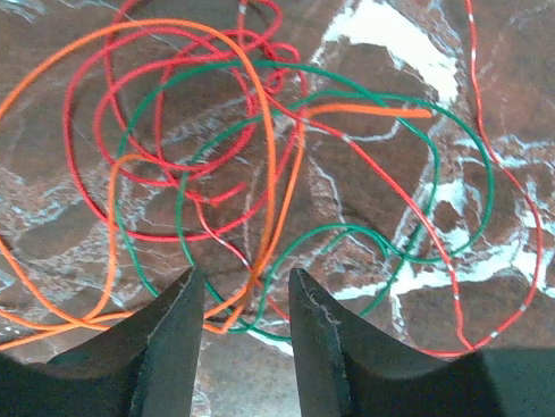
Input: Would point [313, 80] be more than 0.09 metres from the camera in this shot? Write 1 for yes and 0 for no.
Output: 1
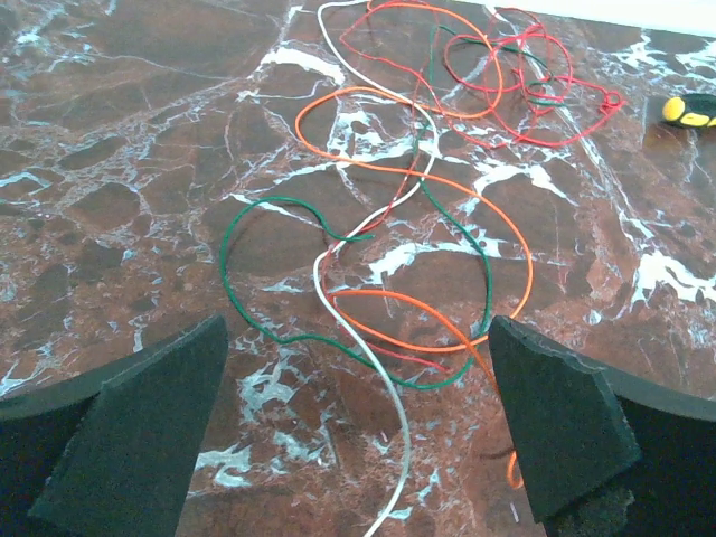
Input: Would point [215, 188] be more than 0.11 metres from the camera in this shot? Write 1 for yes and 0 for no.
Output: 1
